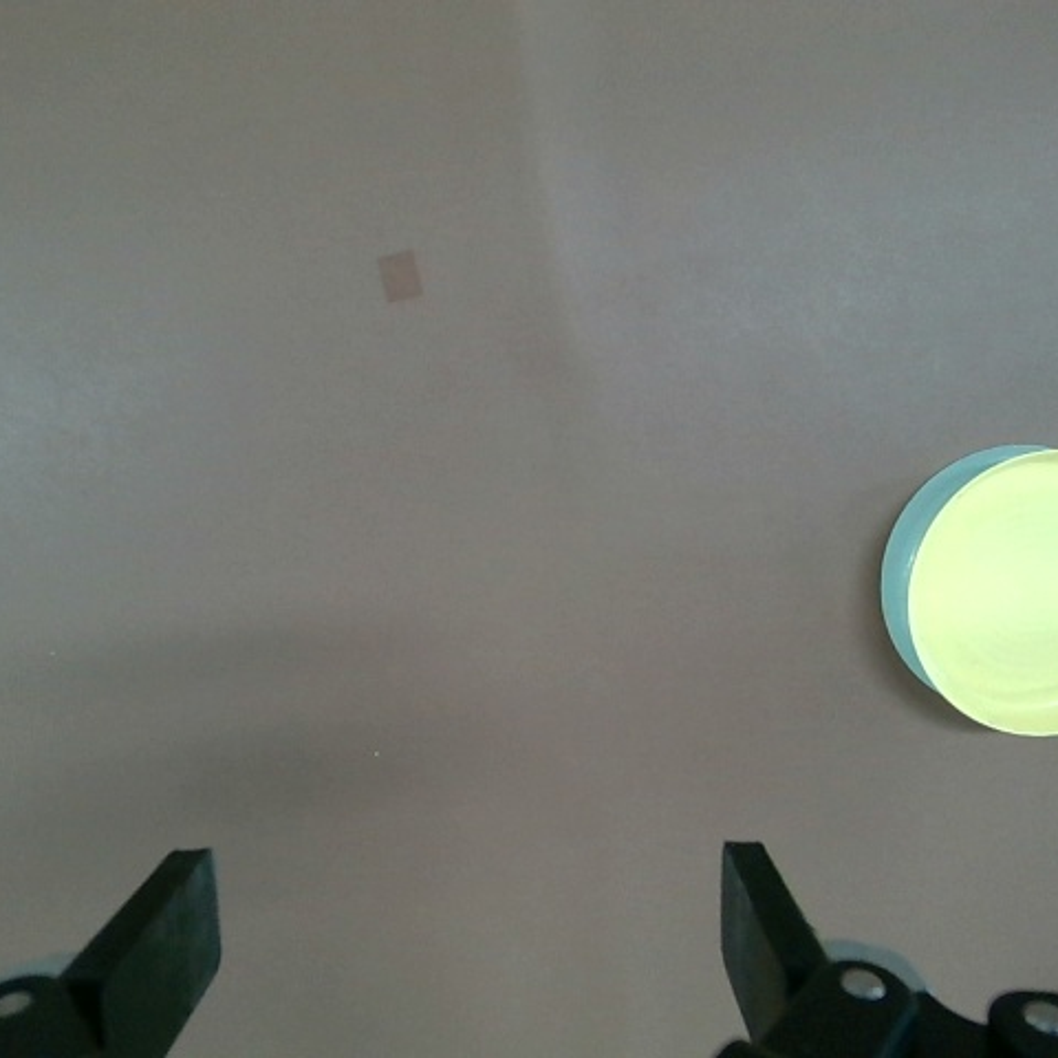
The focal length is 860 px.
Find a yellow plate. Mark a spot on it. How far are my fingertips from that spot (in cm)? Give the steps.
Where the fingertips would meet: at (473, 861), depth ≈ 16.4 cm
Yellow plate: at (1052, 594), depth ≈ 55.2 cm
Ahead = object depth − fingertip depth = 55.2 − 16.4 = 38.8 cm
Right of the fingertips ≈ 35.3 cm
Down from the fingertips ≈ -2.6 cm
Distance = √(ahead² + right² + down²) = √(38.8² + 35.3² + (-2.6)²) = 52.5 cm
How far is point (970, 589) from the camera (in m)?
0.553
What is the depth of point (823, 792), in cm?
58.8
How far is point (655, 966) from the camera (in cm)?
60.1
